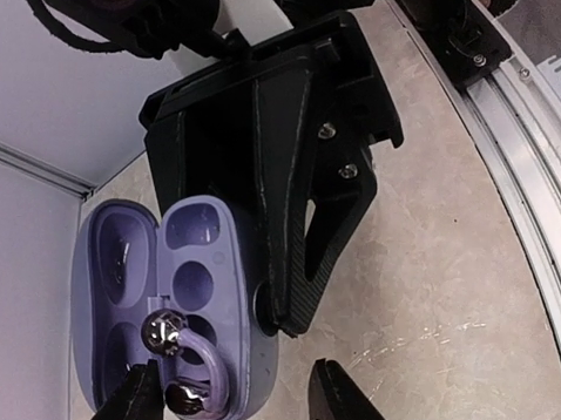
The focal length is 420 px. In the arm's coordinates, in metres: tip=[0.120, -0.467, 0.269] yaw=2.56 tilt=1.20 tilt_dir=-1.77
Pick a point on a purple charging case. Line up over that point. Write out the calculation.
Purple charging case: at (193, 265)
Spot straight below the gripper: (234, 380)
Gap right in the image ≈ -0.003 m
Gap up in the image ≈ 0.029 m
Image right, in the arm's axes = (cos(yaw), sin(yaw)) = (cos(2.56), sin(2.56)) = (-0.836, 0.549)
Image up, in the arm's axes = (-sin(yaw), cos(yaw)) = (-0.549, -0.836)
Move = gap right × image right + gap up × image up = -0.003 × (-0.836, 0.549) + 0.029 × (-0.549, -0.836) = (-0.013, -0.026) m
Target = tip + move = (0.120, -0.467) + (-0.013, -0.026) = (0.107, -0.493) m
Length of the move = √((-0.013)² + (-0.026)²) = 0.029 m
Already lined up (within 0.02 m)? 0.029 ≥ 0.02, so no
